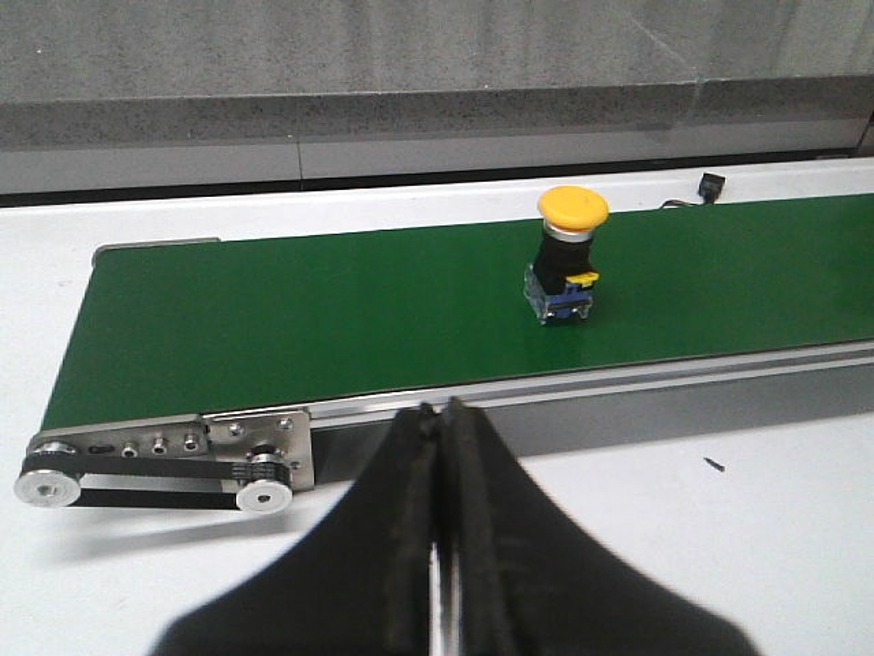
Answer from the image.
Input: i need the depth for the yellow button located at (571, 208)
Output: 35.4 cm.
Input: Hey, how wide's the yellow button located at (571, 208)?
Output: 3.6 cm.
